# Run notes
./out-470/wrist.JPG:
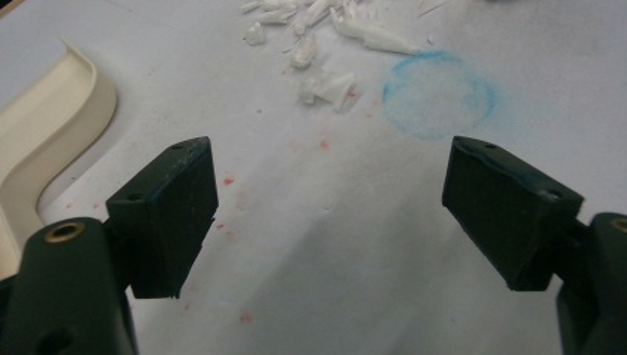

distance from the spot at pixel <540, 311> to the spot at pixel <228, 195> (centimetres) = 12
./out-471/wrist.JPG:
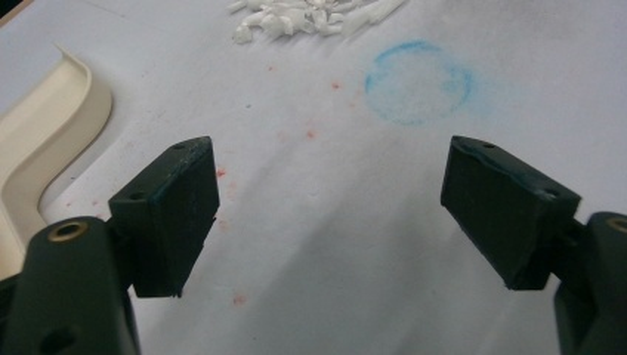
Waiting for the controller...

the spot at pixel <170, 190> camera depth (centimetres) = 8
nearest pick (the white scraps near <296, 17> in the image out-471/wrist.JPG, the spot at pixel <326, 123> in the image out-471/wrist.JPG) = spot at pixel <326, 123> in the image out-471/wrist.JPG
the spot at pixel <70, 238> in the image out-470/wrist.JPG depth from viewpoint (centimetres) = 7
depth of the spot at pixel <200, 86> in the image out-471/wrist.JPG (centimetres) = 18
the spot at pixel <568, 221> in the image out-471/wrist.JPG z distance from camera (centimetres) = 7
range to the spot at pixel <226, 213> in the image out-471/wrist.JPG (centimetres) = 14
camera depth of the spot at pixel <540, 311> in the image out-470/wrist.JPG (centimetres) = 9
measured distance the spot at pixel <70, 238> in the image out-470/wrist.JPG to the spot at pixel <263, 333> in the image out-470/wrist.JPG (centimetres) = 7
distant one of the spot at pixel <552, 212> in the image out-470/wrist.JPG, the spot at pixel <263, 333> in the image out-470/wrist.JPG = spot at pixel <263, 333> in the image out-470/wrist.JPG
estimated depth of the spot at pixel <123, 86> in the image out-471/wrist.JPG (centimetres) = 20
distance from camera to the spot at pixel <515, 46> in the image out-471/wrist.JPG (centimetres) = 14
